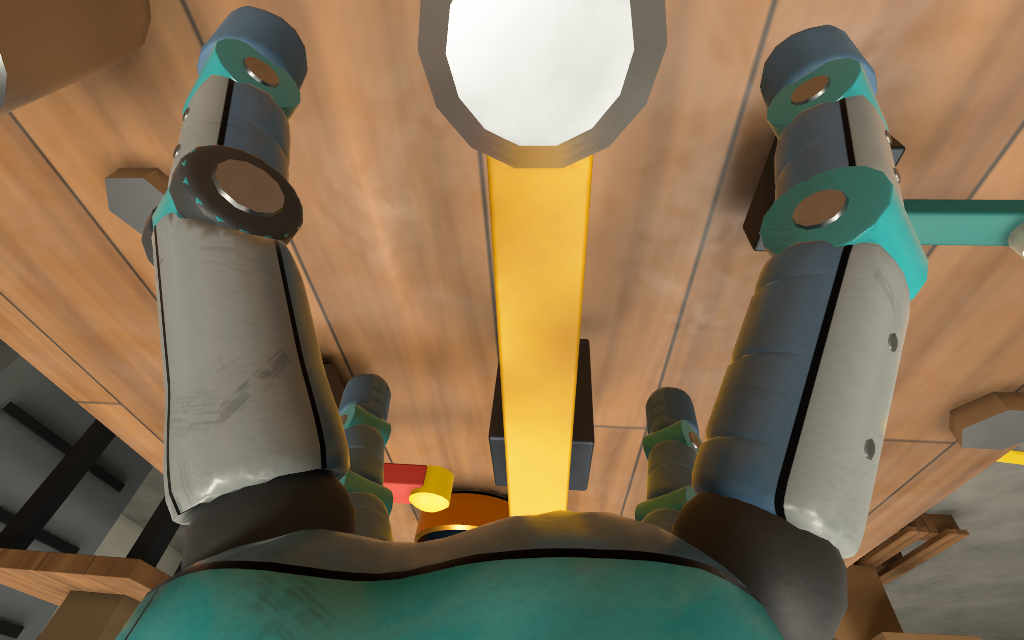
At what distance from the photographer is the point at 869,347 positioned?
0.048 metres

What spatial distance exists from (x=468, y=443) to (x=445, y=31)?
0.449 meters

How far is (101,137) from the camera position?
28.1 centimetres

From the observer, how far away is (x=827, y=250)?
0.054 m

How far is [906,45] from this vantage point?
0.214 metres

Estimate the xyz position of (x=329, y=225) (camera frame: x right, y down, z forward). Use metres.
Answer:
(-0.124, -0.064, 0.313)

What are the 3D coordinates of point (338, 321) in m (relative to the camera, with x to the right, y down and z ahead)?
(-0.143, 0.001, 0.380)

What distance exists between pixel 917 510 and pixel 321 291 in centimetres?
67.5

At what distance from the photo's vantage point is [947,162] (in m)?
0.250

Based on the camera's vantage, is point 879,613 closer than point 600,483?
No

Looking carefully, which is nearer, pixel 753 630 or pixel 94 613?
pixel 753 630

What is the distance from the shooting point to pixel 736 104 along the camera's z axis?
0.238m

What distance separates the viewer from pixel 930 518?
7.606 feet

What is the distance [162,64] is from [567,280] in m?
0.263

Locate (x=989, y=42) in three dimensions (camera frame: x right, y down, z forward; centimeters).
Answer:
(21.9, -12.7, 21.1)

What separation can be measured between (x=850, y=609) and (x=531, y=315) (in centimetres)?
322.9

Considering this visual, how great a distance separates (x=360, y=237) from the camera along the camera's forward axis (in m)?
0.318

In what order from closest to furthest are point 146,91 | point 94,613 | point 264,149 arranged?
point 264,149
point 146,91
point 94,613

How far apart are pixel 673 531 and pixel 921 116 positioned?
0.295 metres

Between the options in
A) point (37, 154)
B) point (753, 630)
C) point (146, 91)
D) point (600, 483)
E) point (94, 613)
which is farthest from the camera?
point (94, 613)

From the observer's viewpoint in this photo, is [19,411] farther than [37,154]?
Yes

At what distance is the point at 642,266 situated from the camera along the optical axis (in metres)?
0.316

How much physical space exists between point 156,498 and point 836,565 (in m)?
4.000
